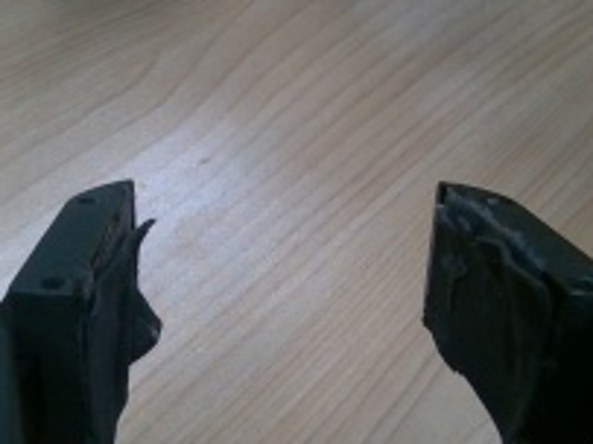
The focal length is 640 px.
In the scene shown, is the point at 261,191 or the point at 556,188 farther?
the point at 556,188

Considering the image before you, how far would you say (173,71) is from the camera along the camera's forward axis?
189mm

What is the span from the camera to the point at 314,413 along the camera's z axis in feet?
0.535

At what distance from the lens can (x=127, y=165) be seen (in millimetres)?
174

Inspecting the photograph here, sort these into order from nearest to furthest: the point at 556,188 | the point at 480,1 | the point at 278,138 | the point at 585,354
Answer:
the point at 585,354
the point at 278,138
the point at 556,188
the point at 480,1

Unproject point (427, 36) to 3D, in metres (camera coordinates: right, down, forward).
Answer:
(0.044, -0.063, 0.221)

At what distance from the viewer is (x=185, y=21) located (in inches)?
7.77

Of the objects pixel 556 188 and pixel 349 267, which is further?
pixel 556 188

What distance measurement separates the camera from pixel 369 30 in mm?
215

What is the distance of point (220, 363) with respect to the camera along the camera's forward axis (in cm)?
16.1

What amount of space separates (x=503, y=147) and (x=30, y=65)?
149mm

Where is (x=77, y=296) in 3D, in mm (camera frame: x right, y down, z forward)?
(-26, 9, 71)

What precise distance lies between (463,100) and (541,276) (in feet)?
0.474

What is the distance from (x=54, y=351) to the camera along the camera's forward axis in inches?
2.85

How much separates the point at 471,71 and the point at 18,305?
18.5cm

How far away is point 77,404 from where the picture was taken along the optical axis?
75 millimetres

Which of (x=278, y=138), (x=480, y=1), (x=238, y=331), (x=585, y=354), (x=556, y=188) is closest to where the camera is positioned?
(x=585, y=354)

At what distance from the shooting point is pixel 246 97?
193mm

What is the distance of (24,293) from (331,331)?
112 mm

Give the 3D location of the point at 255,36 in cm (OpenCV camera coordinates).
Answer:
(-1.4, -5.9, 20.2)

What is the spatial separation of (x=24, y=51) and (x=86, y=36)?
0.019 meters

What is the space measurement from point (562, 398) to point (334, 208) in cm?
11.2
